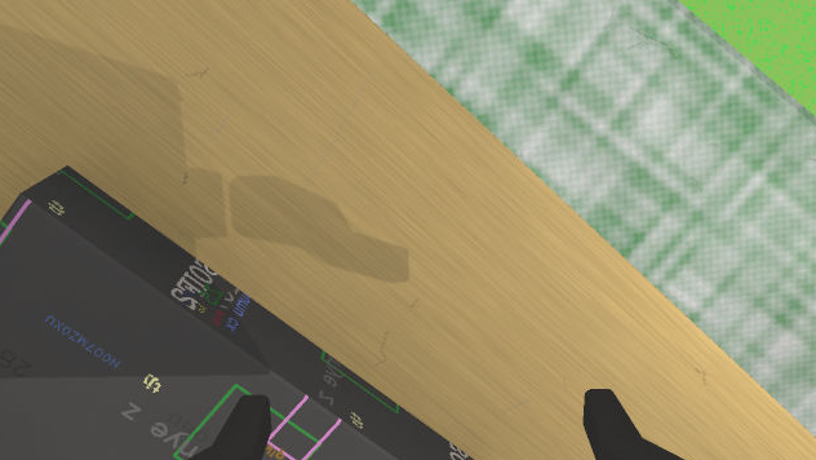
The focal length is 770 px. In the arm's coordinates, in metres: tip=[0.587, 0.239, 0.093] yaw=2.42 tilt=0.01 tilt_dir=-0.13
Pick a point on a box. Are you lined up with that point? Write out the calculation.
Box: pixel (132, 381)
Where the gripper would land: (427, 312)
Offset right in the image ≈ -0.073 m
Offset up in the image ≈ -0.006 m
Image right, in the arm's axes = (cos(yaw), sin(yaw)) = (cos(2.42), sin(2.42)) = (-0.751, 0.661)
Image up, in the arm's axes = (-sin(yaw), cos(yaw)) = (-0.661, -0.751)
Move = offset right * image right + offset up * image up = -0.073 * (-0.751, 0.661) + (-0.006) * (-0.661, -0.751) = (0.059, -0.044) m
Target = tip + move = (0.587, 0.239) + (0.059, -0.044) = (0.646, 0.195) m
Length of the move = sqrt(0.059^2 + (-0.044)^2) = 0.074 m
Lined up (within 0.02 m)? 0.074 >= 0.02, so no
